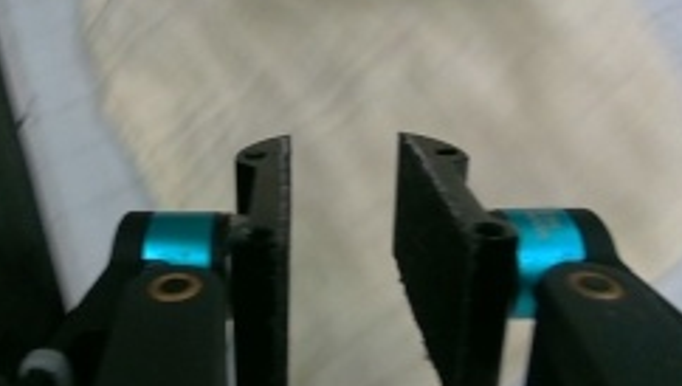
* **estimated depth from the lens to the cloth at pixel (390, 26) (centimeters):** 20.3
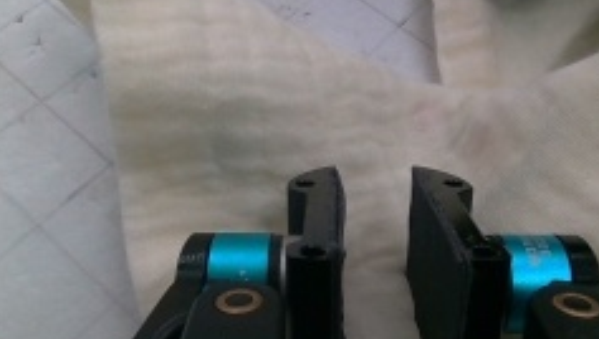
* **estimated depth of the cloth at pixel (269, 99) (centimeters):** 10.2
